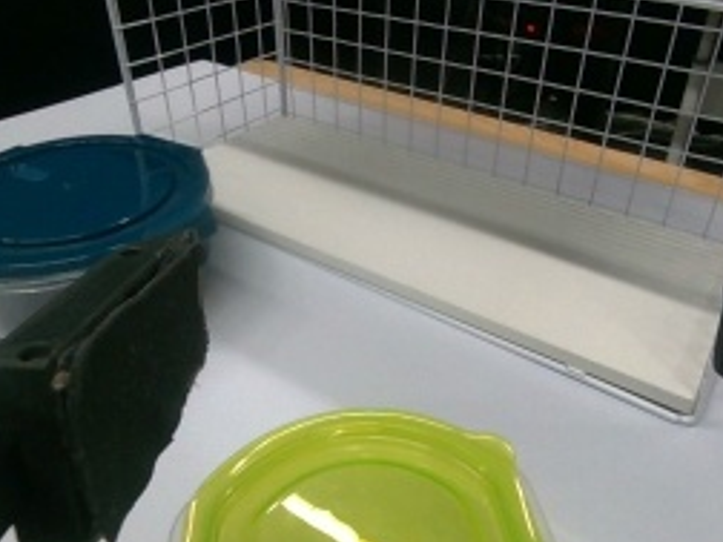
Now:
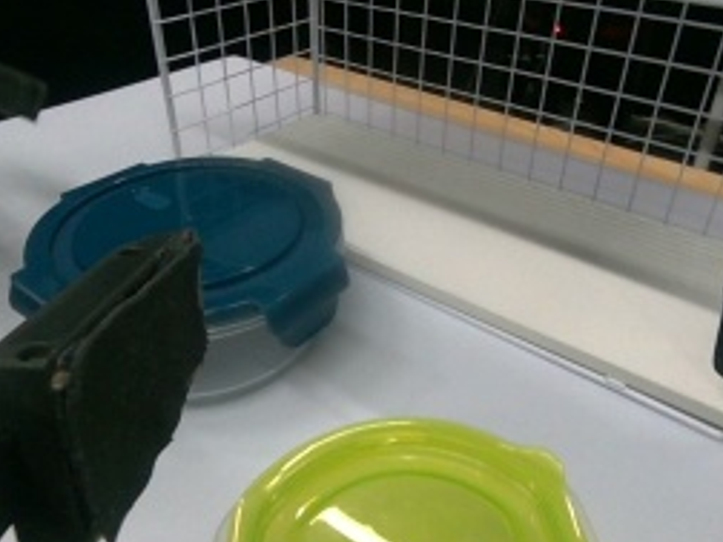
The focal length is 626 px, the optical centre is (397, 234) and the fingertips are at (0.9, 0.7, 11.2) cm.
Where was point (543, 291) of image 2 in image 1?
[505, 283]
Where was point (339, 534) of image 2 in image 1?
[298, 519]
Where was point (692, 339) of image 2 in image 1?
[654, 328]
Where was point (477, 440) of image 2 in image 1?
[433, 429]
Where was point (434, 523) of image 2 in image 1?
[390, 507]
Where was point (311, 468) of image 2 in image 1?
[269, 459]
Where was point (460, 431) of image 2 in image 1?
[417, 422]
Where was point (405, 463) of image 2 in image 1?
[363, 452]
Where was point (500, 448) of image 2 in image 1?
[455, 436]
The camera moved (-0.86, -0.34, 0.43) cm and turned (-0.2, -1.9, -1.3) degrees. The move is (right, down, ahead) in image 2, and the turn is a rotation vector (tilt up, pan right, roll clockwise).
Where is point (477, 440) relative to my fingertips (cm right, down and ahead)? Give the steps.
In image 1: (433, 429)
Lens distortion: small
With the camera's turn undone = (433, 429) rotated by (0.2, 1.9, 1.3) degrees = (449, 428)
Disparity in x = 449 - 477 = -28 px
Pixels from centre = 449 - 397 = 52 px
Depth = (focal length · move right - pixels from centre · move ahead) / disparity = (626 · (-0.86) - 52 · 0.43) / (-28) = (-538.36 - 22.36) / (-28) = -560.72 / (-28) = 20.0 cm
Right of the camera = (x - centre x) · depth / focal length = (477 - 397) · 20.0 / 626 = 2.6 cm
Down from the camera = (y - centre y) · depth / focal length = (440 - 234) · 20.0 / 626 = 6.6 cm
Offset = (right, down, depth) - fingertips = (2.6, 6.6, 20.0) - (0.9, 0.7, 11.2) = (1.7, 5.9, 8.8) cm
Would the fingertips close on that exact spot? no
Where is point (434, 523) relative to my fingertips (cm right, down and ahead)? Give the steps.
In image 1: (390, 507)
Lens distortion: small
With the camera's turn undone = (390, 507) rotated by (0.2, 1.9, 1.3) degrees = (405, 504)
Disparity in x = 405 - 434 = -29 px
Pixels from centre = 405 - 397 = 8 px
Depth = (focal length · move right - pixels from centre · move ahead) / disparity = (626 · (-0.86) - 8 · 0.43) / (-29) = (-538.36 - 3.44) / (-29) = -541.8 / (-29) = 18.7 cm
Right of the camera = (x - centre x) · depth / focal length = (434 - 397) · 18.7 / 626 = 1.1 cm
Down from the camera = (y - centre y) · depth / focal length = (523 - 234) · 18.7 / 626 = 8.6 cm
Offset = (right, down, depth) - fingertips = (1.1, 8.6, 18.7) - (0.9, 0.7, 11.2) = (0.2, 7.9, 7.5) cm
Would the fingertips close on that exact spot? no
